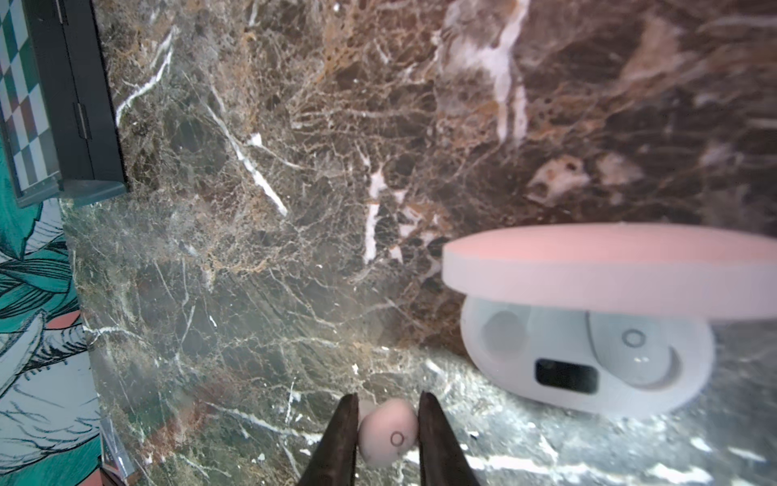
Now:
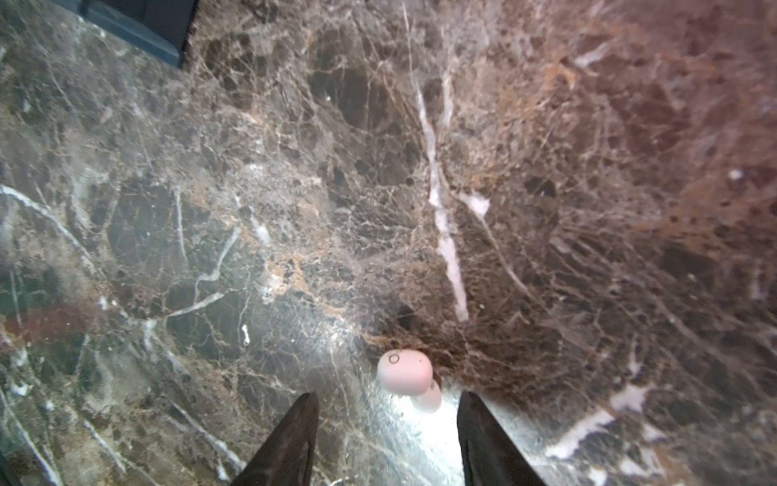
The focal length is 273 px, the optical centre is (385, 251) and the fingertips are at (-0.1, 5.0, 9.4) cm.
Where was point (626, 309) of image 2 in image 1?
[342, 130]
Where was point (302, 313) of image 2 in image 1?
[226, 282]
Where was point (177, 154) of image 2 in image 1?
[146, 240]
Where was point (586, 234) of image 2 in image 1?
[302, 107]
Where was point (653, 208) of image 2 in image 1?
[318, 62]
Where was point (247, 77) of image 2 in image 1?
[151, 170]
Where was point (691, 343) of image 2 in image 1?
[379, 119]
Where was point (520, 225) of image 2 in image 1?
[277, 132]
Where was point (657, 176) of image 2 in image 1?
[309, 44]
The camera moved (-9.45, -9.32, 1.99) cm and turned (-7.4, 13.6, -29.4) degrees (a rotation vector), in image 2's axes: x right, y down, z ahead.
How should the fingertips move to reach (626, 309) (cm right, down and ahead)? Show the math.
In image 1: (342, 130)
Lens distortion: small
Without the rotation = (342, 130) rotated by (7.4, -13.6, 29.4) degrees = (353, 57)
Parallax in x = 353 - 626 = -273 px
Pixels from centre = 353 - 385 = -32 px
Depth = (focal length · move right - pixels from centre · move ahead) / parallax = (273 · (-9.45) - (-32) · 1.99) / (-273) = (-2579.85 - (-63.68)) / (-273) = -2516.17 / (-273) = 9.2 cm
Right of the camera ≈ 8.2 cm
Down from the camera ≈ 1.8 cm
From the fingertips = (right, down, depth) - fingertips = (8.2, 1.8, 9.2) - (-0.1, 5.0, 9.4) = (8.3, -3.2, -0.2) cm
Would the fingertips close on that exact spot? no
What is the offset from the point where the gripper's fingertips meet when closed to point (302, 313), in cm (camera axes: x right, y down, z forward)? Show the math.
In image 1: (226, 282)
Lens distortion: small
Without the rotation = (226, 282) rotated by (7.4, -13.6, 29.4) degrees = (139, 133)
Parallax in y = 133 - 313 = -180 px
Pixels from centre = 133 - 251 = -118 px
Depth = (focal length · move down - pixels from centre · move ahead) / parallax = (273 · (-9.32) - (-118) · 1.99) / (-180) = (-2544.36 - (-234.82)) / (-180) = -2309.54 / (-180) = 12.8 cm
Right of the camera ≈ -3.9 cm
Down from the camera ≈ 2.7 cm
From the fingertips = (right, down, depth) - fingertips = (-3.9, 2.7, 12.8) - (-0.1, 5.0, 9.4) = (-3.8, -2.3, 3.4) cm
Would the fingertips close on that exact spot? no
